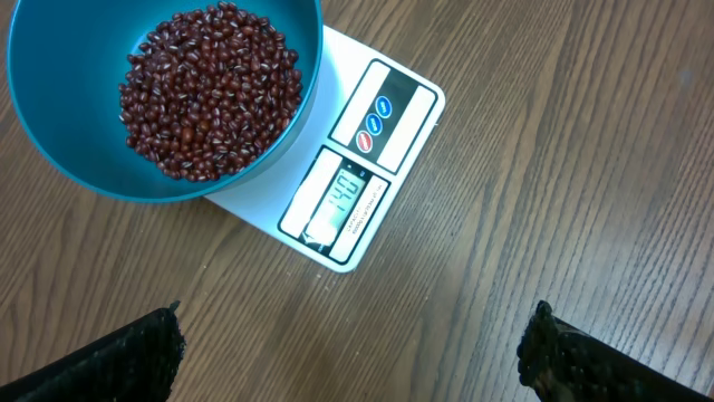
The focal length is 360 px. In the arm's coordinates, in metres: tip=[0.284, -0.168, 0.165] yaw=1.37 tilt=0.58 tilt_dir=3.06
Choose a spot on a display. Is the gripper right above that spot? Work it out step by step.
Display: at (343, 193)
Spot straight below the gripper: (375, 276)
Gap right in the image: about -0.022 m
Gap up in the image: about 0.058 m
Image right, in the arm's axes = (cos(yaw), sin(yaw)) = (cos(1.37), sin(1.37)) = (0.199, 0.980)
Image up, in the arm's axes = (-sin(yaw), cos(yaw)) = (-0.980, 0.199)
Move = gap right * image right + gap up * image up = -0.022 * (0.199, 0.980) + 0.058 * (-0.980, 0.199) = (-0.061, -0.010) m
Target = tip + move = (0.284, -0.168) + (-0.061, -0.010) = (0.223, -0.178) m
Length of the move = sqrt((-0.061)^2 + (-0.010)^2) = 0.062 m
Lined up (within 0.02 m)? 0.062 >= 0.02, so no
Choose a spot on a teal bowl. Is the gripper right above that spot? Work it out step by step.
Teal bowl: at (73, 39)
Spot straight below the gripper: (375, 276)
Gap right in the image: about -0.178 m
Gap up in the image: about 0.141 m
Image right, in the arm's axes = (cos(yaw), sin(yaw)) = (cos(1.37), sin(1.37)) = (0.199, 0.980)
Image up, in the arm's axes = (-sin(yaw), cos(yaw)) = (-0.980, 0.199)
Move = gap right * image right + gap up * image up = -0.178 * (0.199, 0.980) + 0.141 * (-0.980, 0.199) = (-0.174, -0.146) m
Target = tip + move = (0.284, -0.168) + (-0.174, -0.146) = (0.110, -0.314) m
Length of the move = sqrt((-0.174)^2 + (-0.146)^2) = 0.227 m
Lined up (within 0.02 m)? 0.227 >= 0.02, so no
